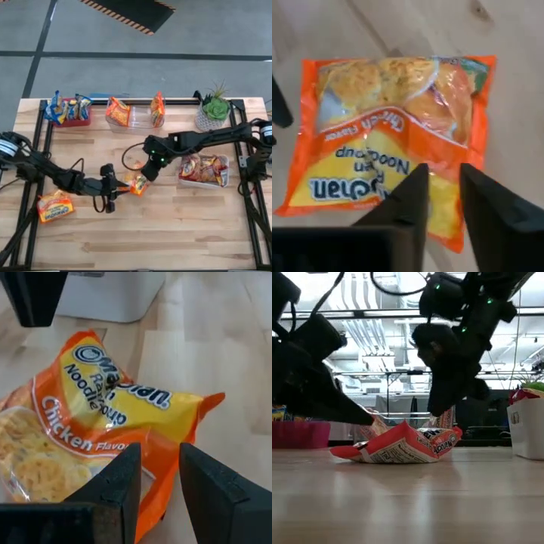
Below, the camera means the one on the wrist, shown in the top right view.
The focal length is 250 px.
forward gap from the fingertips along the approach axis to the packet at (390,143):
4.1 cm
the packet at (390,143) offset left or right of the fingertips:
left: 3.2 cm
